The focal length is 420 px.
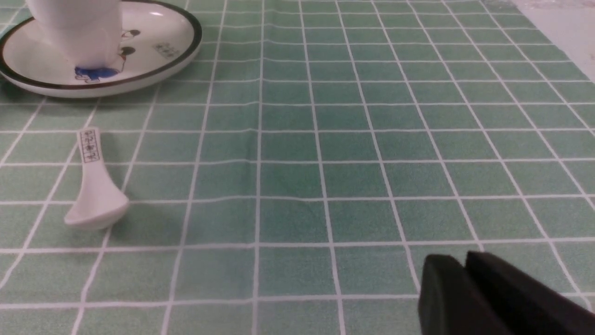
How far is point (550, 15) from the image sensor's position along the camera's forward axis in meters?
0.558

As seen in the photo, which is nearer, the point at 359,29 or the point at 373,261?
the point at 373,261

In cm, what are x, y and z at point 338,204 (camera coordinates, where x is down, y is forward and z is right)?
(2.1, 30.5, 2.3)

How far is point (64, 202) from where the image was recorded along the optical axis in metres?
0.296

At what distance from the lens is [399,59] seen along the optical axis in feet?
1.504

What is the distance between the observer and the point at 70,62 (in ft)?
1.350

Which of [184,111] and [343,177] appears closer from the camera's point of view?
[343,177]

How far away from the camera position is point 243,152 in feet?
1.117

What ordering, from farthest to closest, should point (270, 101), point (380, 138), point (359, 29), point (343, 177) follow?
point (359, 29)
point (270, 101)
point (380, 138)
point (343, 177)

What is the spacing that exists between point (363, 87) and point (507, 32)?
23.1 cm

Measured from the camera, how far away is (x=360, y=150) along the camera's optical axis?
34.9 cm

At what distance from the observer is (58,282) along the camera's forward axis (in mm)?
251

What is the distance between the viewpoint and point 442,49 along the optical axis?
1.575ft

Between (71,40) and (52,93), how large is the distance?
0.182 ft

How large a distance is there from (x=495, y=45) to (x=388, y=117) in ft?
0.668

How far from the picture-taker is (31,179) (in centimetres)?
31.0

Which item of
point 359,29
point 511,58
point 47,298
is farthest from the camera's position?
point 359,29

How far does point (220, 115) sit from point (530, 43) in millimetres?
376

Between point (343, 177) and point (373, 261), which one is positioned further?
point (343, 177)

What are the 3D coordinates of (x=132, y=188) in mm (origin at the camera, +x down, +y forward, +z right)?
(9, 308, -127)

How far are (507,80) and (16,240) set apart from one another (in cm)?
45.0

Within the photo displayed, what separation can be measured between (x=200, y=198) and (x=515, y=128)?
28.1cm

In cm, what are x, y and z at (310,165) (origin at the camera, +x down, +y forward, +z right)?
(-0.7, 33.3, 0.3)
